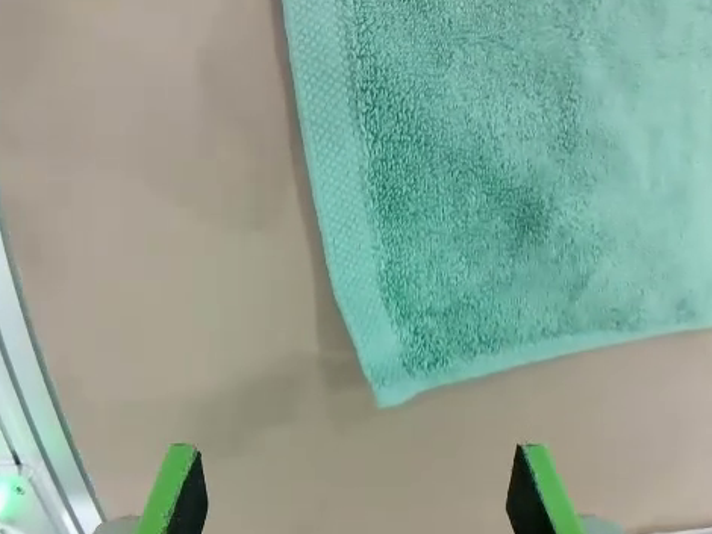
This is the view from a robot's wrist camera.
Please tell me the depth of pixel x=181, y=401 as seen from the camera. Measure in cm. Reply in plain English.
It's about 21.0cm away.
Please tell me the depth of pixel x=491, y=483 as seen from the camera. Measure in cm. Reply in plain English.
It's about 24.3cm away.
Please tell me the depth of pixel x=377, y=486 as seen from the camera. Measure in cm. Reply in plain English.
It's about 23.5cm away.
